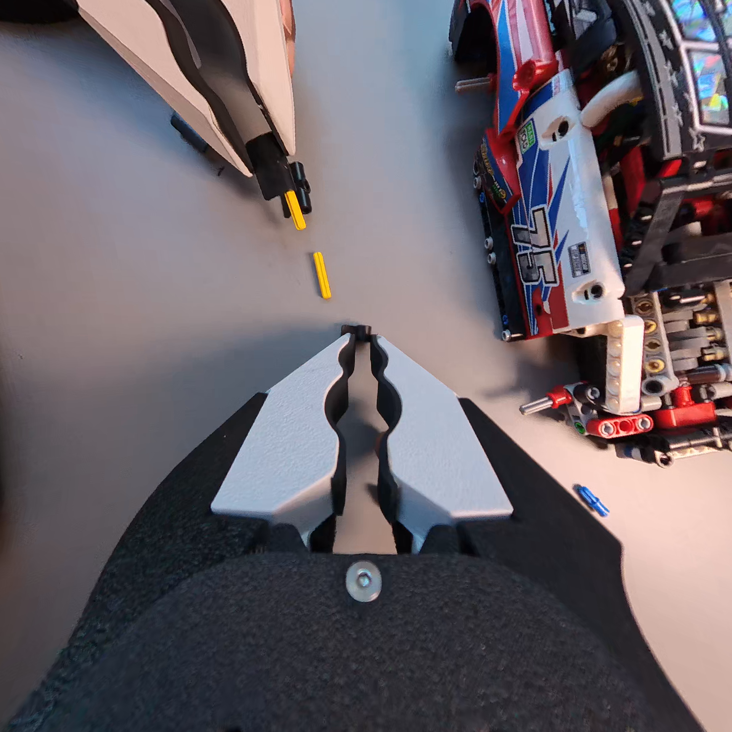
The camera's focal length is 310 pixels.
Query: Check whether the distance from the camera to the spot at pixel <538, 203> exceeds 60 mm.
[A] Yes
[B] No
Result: [A]
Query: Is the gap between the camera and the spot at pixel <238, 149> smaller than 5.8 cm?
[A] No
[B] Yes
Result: [A]
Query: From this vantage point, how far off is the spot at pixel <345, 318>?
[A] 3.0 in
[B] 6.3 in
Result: [B]
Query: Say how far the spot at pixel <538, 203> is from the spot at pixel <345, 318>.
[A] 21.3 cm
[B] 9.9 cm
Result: [B]
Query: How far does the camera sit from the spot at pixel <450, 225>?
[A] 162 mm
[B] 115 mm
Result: [A]
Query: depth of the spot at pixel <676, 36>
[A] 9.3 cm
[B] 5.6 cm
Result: [A]
